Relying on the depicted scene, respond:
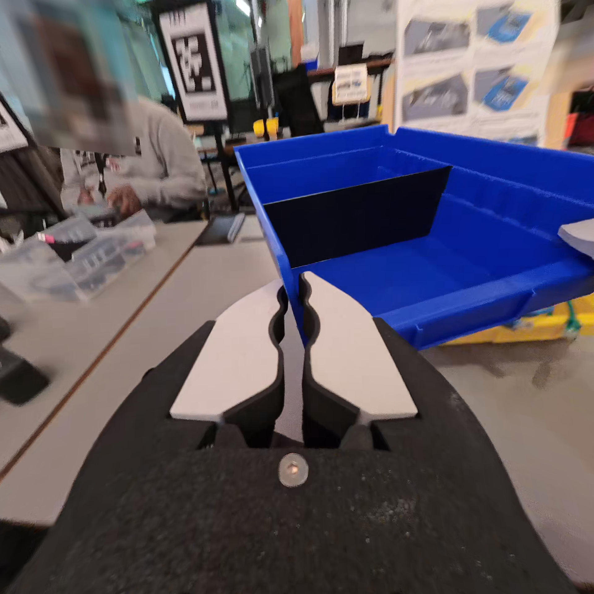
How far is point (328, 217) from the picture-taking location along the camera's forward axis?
0.238 metres

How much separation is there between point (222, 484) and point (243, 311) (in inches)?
2.36

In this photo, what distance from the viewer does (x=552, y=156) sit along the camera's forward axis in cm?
17.2

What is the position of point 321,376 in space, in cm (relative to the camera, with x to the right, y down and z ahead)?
(0.7, 2.3, 7.3)

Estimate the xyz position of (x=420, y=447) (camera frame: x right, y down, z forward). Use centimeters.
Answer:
(2.8, 3.4, 5.6)

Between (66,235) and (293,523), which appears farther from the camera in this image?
(66,235)

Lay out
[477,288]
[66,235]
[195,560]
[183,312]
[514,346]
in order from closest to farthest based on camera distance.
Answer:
[195,560] → [477,288] → [514,346] → [183,312] → [66,235]

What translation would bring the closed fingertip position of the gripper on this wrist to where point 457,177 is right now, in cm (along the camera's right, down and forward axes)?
(15.9, -10.7, 10.1)

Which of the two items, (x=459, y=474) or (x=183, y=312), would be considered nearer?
(x=459, y=474)

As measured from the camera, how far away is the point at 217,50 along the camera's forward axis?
772mm

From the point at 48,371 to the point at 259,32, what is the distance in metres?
6.515

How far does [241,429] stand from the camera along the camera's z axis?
0.220 feet

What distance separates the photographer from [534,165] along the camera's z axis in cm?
18.5

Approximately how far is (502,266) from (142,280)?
66.6 cm

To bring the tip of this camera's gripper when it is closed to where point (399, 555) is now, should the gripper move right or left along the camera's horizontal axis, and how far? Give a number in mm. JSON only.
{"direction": "right", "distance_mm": 17}

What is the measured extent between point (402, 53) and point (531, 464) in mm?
703

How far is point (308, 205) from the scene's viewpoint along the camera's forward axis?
226mm

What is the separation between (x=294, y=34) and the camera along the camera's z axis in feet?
12.237

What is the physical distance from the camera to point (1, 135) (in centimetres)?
104.0

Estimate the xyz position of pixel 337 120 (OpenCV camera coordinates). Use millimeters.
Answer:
(478, -2095, 2953)

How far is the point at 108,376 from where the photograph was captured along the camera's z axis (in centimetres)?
37.4

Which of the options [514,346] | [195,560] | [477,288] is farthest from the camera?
[514,346]

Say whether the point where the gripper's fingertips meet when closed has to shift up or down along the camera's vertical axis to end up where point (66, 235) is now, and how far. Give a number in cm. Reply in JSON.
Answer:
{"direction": "up", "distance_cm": 15.7}

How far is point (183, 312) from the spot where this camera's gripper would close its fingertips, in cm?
39.6

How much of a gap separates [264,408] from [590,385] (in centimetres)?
42.4

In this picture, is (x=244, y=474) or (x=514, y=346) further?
(x=514, y=346)

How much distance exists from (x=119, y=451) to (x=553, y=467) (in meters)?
0.359
